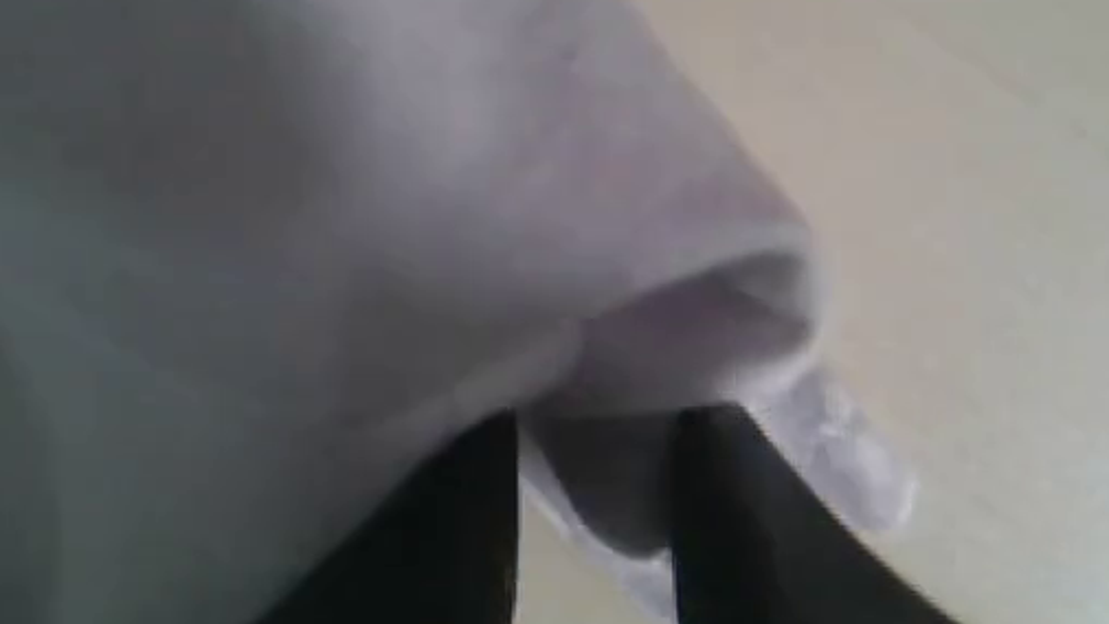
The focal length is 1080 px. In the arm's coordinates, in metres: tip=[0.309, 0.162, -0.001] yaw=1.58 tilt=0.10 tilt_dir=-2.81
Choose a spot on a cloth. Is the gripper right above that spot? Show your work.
Cloth: pixel (299, 159)
Spot straight below the gripper: (587, 455)
Gap right in the picture ≈ -0.032 m
Gap up in the picture ≈ 0.032 m
Picture right, in the arm's axes = (cos(yaw), sin(yaw)) = (cos(1.58), sin(1.58)) = (-0.009, 1.000)
Picture up, in the arm's axes = (-sin(yaw), cos(yaw)) = (-1.000, -0.009)
Move = gap right * picture right + gap up * picture up = -0.032 * (-0.009, 1.000) + 0.032 * (-1.000, -0.009) = (-0.032, -0.032) m
Target = tip + move = (0.309, 0.162) + (-0.032, -0.032) = (0.277, 0.130) m
Distance to move = sqrt((-0.032)^2 + (-0.032)^2) = 0.045 m
Lined up (within 0.02 m)? 0.045 >= 0.02, so no
